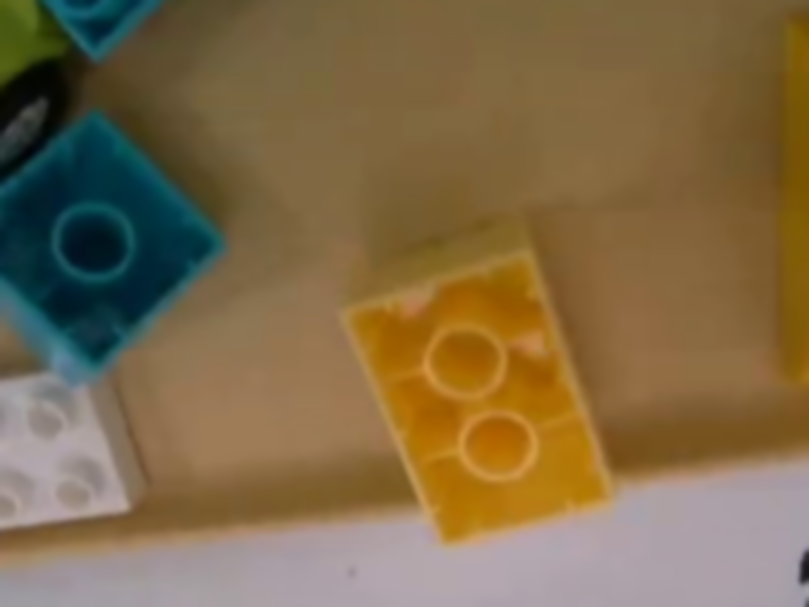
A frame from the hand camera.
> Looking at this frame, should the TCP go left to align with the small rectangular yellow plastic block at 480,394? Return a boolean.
false
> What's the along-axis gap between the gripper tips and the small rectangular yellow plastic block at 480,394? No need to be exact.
5 centimetres ahead.
